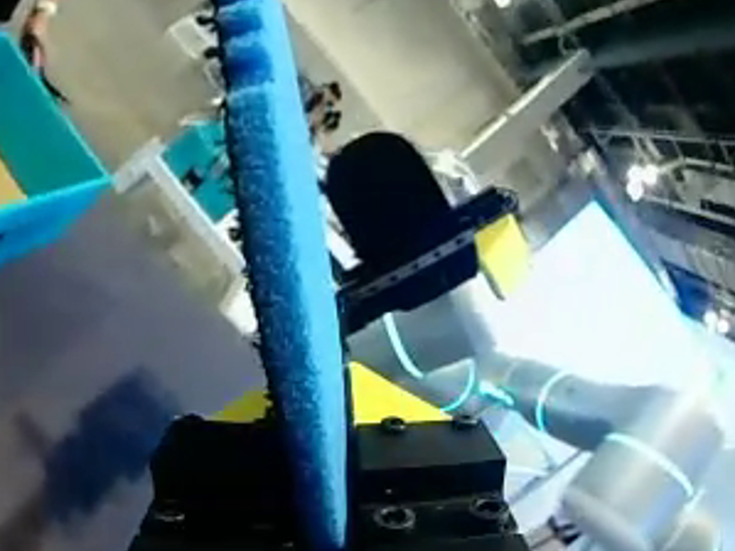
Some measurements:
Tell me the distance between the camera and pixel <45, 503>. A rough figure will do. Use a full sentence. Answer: Measured from the camera, pixel <45, 503> is 40 cm away.
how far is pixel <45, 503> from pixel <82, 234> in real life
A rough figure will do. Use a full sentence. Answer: distance from pixel <82, 234> to pixel <45, 503> is roughly 49 cm
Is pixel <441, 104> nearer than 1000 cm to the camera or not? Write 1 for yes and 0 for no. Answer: 1
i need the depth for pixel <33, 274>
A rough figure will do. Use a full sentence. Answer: From where the picture was taken, pixel <33, 274> is about 59 cm away.
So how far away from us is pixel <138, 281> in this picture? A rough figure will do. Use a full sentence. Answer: The photo places pixel <138, 281> at a depth of 85 cm.
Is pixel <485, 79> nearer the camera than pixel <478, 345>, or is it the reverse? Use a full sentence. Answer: Between pixel <485, 79> and pixel <478, 345>, the one that comes first in depth is pixel <478, 345>.
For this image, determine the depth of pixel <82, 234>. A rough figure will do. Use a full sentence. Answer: Pixel <82, 234> appears at a camera distance of 76 cm.
